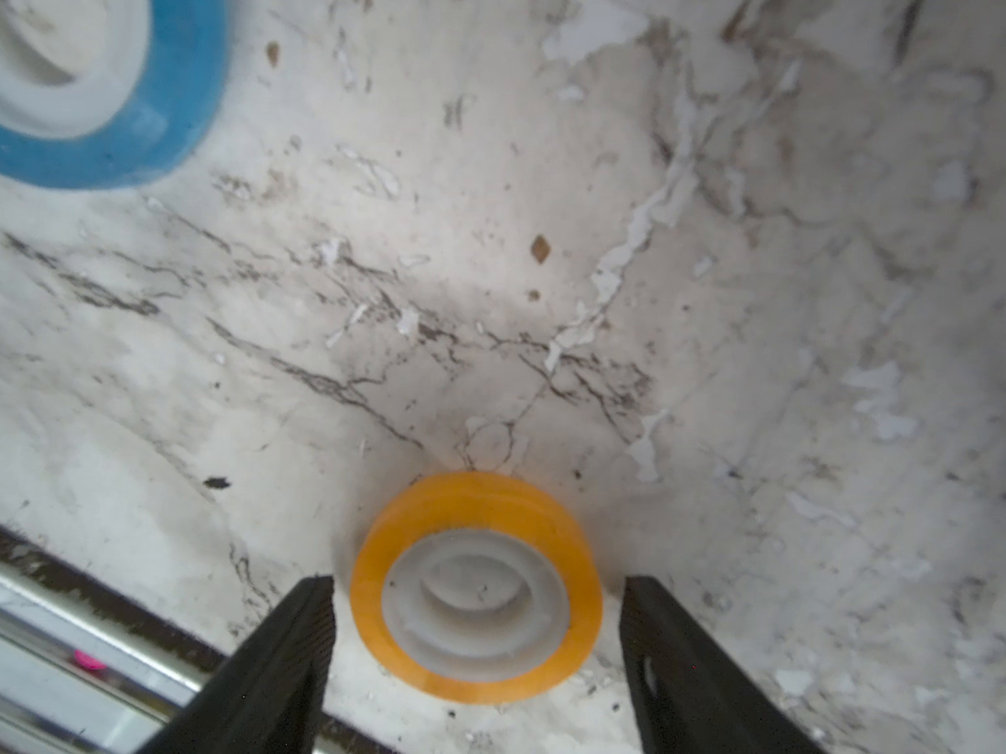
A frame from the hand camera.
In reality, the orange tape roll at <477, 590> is 0.052 metres wide.
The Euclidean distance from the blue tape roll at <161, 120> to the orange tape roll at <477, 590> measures 0.104 metres.
